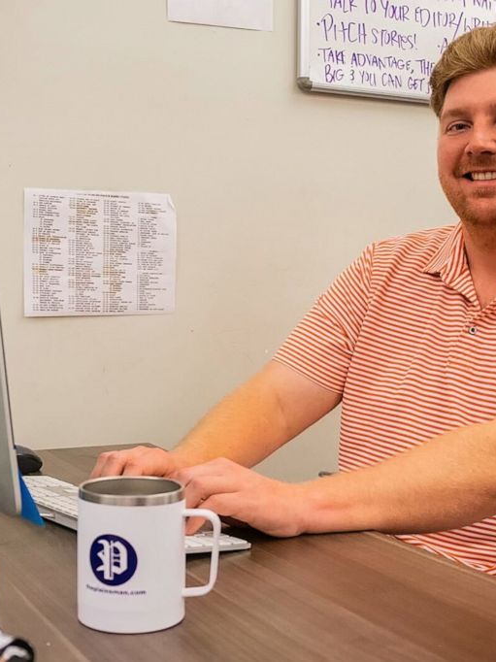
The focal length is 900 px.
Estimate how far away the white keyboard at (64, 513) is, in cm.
102.0
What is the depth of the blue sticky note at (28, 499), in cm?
70.9
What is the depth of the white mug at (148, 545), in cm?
67.4
